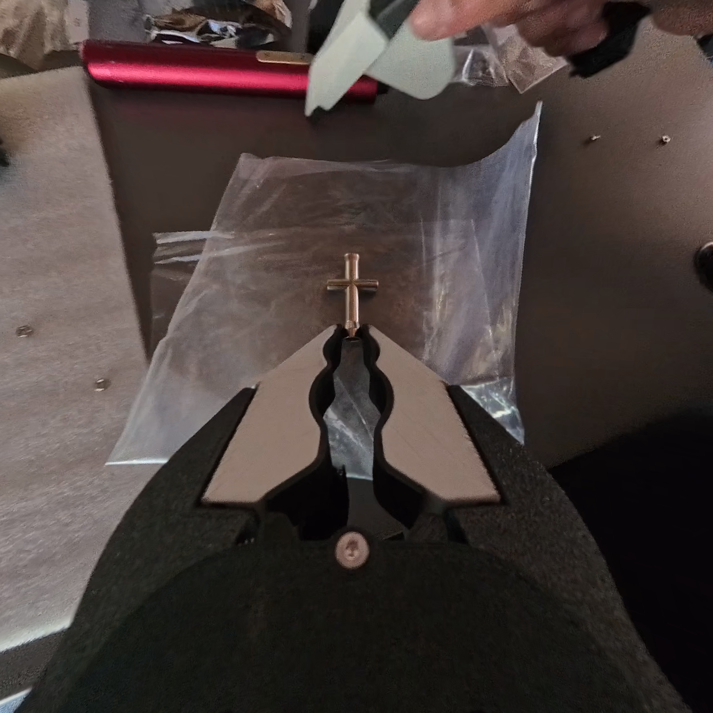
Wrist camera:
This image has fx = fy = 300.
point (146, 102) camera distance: 7 in.
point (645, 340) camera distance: 6 in.
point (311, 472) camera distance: 3 in.
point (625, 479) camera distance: 6 in.
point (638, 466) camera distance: 6 in.
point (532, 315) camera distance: 6 in.
